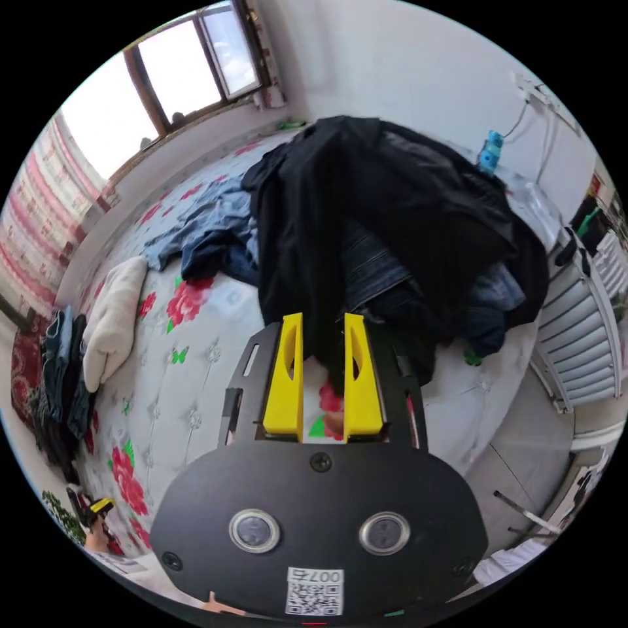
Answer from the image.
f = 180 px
Does this frame include the bed? Write 1 for yes and 0 for no.
1
